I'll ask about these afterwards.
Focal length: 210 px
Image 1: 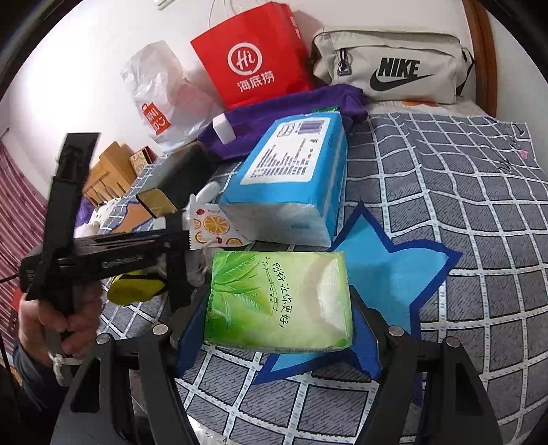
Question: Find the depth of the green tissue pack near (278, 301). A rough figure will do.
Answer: About 9 centimetres

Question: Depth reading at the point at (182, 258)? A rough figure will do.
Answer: About 18 centimetres

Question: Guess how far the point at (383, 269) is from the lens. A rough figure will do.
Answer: About 14 centimetres

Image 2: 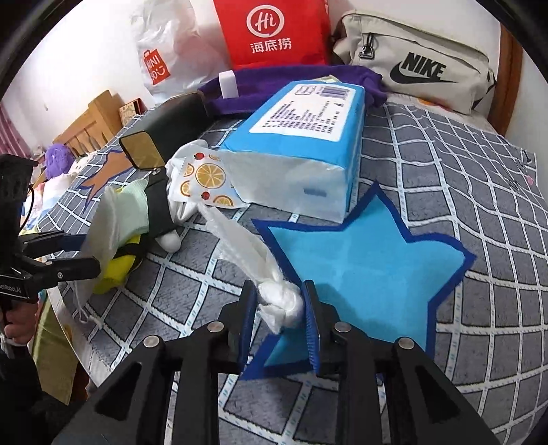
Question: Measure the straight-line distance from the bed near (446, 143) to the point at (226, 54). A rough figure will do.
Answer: About 53 centimetres

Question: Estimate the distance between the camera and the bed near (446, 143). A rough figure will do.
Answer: About 20 centimetres

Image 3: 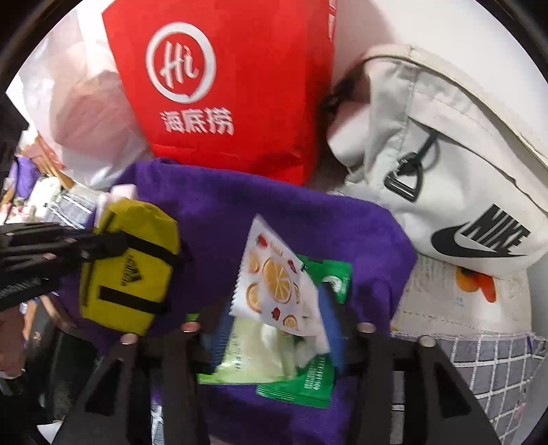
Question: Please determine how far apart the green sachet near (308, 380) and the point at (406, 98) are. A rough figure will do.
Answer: About 22 centimetres

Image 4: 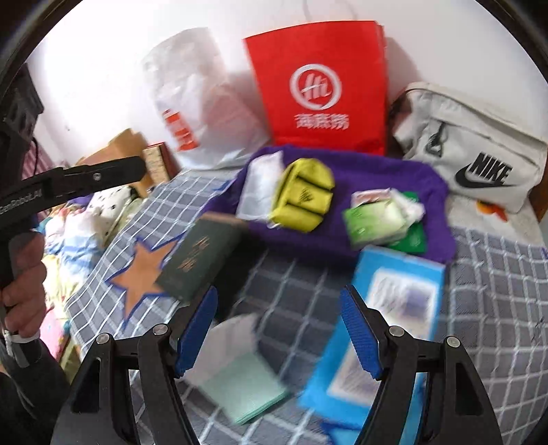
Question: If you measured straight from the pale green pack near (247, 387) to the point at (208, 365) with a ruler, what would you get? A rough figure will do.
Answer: About 5 centimetres

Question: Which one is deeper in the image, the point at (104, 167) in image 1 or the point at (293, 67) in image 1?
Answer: The point at (104, 167) in image 1

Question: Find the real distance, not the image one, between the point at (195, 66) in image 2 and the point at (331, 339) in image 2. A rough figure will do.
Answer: About 56 centimetres

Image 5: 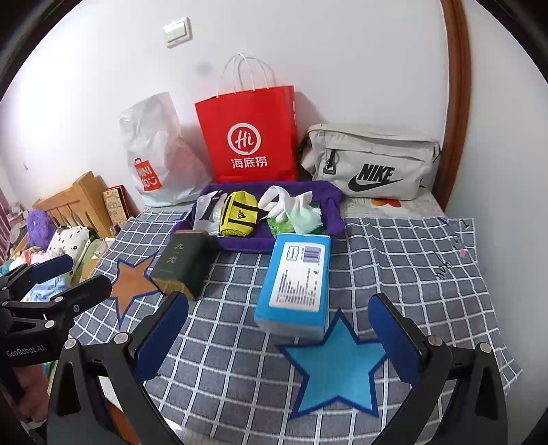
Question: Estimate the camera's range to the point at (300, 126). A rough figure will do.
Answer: About 56 centimetres

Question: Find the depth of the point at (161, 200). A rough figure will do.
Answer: About 57 centimetres

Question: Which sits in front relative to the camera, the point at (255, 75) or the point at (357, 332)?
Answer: The point at (357, 332)

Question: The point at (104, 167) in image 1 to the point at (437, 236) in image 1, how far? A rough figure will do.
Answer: About 129 centimetres

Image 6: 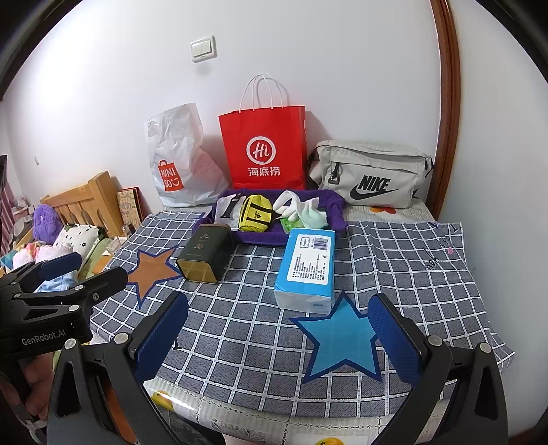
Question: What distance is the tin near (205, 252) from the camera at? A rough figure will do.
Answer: About 38 centimetres

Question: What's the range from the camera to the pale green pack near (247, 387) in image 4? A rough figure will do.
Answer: About 15 centimetres

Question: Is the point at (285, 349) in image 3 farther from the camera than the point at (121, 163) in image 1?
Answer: No

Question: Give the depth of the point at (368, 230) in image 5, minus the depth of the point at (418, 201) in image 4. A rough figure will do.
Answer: 14 centimetres

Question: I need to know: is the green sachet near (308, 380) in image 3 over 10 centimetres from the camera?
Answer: Yes

